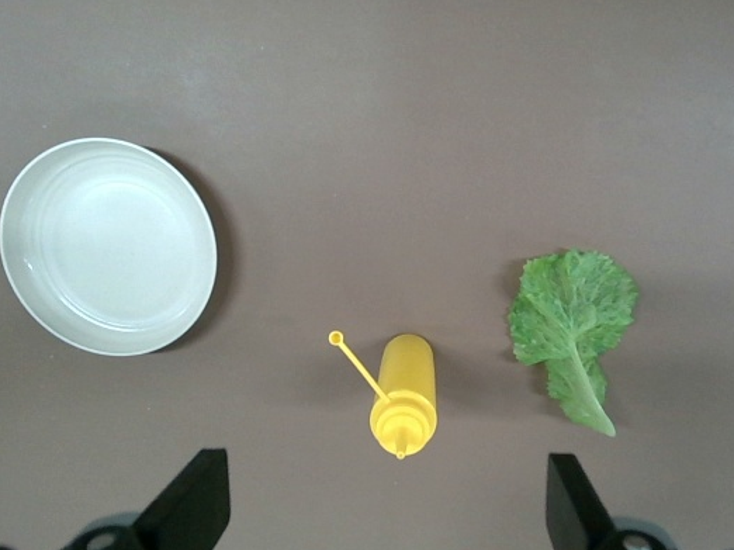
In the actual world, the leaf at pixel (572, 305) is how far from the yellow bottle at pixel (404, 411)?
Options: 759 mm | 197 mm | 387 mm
197 mm
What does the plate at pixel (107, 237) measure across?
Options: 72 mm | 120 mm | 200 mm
200 mm
